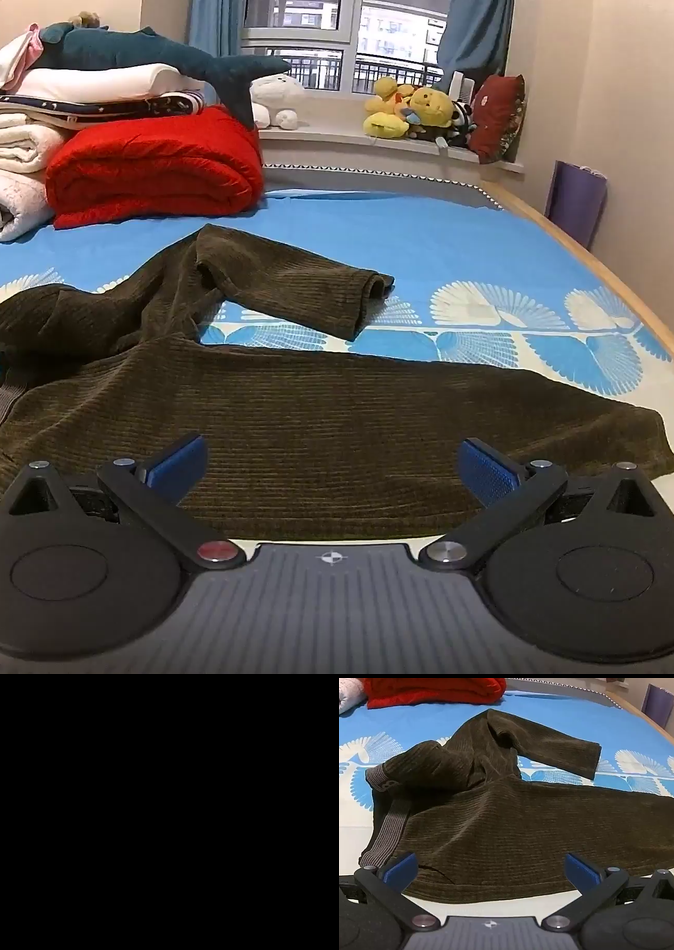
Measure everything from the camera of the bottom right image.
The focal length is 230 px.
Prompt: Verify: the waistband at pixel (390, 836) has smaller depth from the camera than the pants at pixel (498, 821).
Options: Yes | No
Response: Yes

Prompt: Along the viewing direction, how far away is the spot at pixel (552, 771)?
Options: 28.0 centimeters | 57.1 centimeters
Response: 57.1 centimeters

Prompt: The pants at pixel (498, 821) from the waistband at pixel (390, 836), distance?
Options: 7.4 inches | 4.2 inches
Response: 7.4 inches

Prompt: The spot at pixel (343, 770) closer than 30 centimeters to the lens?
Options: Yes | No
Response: No

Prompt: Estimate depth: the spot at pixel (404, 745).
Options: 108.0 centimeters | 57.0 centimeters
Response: 57.0 centimeters

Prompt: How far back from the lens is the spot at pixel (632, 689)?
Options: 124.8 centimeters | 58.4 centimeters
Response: 124.8 centimeters

